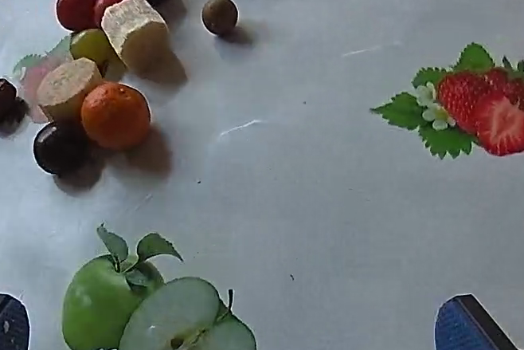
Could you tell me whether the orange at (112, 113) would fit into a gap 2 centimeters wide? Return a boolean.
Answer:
False
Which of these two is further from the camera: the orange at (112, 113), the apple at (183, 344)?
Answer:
orange
